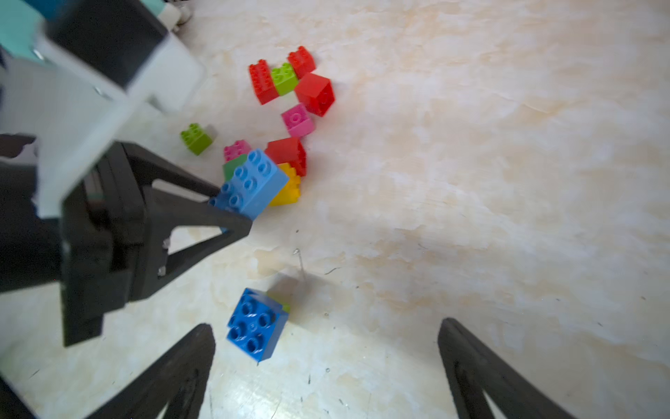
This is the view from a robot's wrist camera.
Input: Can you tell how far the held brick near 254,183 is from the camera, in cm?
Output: Estimated at 18.2 cm.
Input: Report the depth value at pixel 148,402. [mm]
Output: That's 63 mm.
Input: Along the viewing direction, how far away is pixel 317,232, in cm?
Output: Looks like 25.1 cm.
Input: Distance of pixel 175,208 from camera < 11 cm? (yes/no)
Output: No.
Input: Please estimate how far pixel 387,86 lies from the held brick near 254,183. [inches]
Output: Estimated: 8.8 in.
